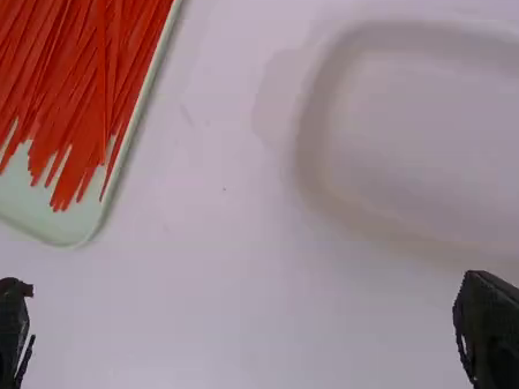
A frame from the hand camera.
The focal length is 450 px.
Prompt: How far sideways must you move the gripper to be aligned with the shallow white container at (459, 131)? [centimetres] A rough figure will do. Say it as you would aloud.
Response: Right by fourteen centimetres

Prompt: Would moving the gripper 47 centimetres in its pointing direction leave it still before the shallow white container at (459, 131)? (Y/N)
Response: N

